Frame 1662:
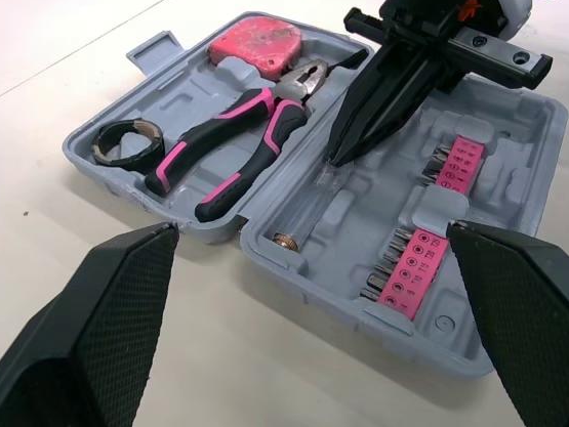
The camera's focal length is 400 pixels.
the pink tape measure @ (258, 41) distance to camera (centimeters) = 30.6
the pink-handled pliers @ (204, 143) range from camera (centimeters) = 24.2
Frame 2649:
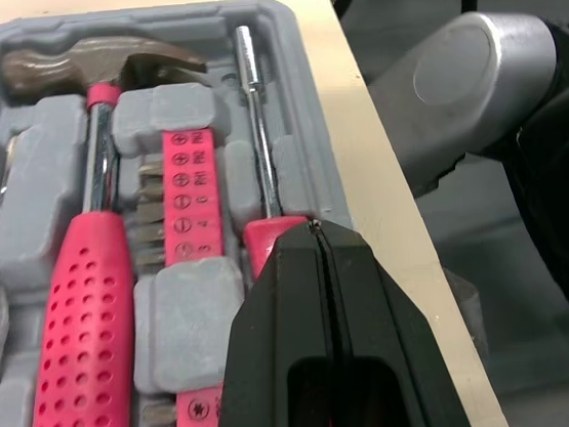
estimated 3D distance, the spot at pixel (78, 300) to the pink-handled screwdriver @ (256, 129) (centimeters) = 7.3
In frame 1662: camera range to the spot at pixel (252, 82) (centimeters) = 28.6
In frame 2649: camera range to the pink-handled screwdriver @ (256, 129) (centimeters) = 13.4
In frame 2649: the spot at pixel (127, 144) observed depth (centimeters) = 12.9
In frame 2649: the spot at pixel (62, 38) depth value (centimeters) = 15.1
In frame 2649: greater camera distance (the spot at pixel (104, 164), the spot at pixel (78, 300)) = spot at pixel (104, 164)
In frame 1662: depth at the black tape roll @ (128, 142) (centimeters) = 25.0
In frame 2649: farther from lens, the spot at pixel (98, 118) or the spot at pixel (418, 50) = spot at pixel (418, 50)
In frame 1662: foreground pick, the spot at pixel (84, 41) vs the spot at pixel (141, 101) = spot at pixel (141, 101)
